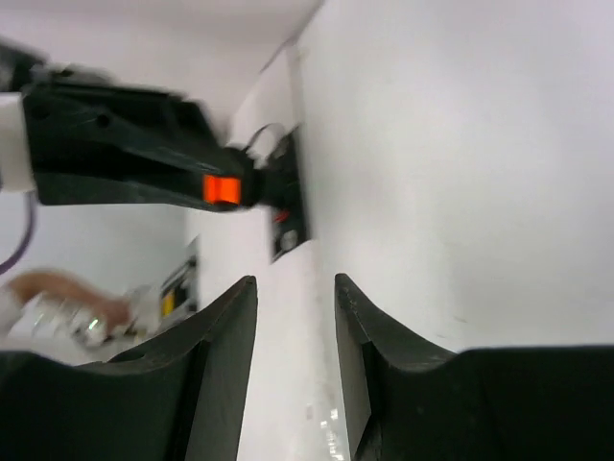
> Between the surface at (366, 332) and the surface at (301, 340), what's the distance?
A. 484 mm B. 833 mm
A. 484 mm
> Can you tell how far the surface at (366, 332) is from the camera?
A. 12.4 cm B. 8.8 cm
B. 8.8 cm
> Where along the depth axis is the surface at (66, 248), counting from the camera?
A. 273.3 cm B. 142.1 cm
B. 142.1 cm
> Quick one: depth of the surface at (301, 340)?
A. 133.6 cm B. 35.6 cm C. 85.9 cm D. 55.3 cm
D. 55.3 cm
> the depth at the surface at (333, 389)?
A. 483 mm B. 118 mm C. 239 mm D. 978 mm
A. 483 mm
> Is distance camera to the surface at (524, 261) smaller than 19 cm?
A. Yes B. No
B. No
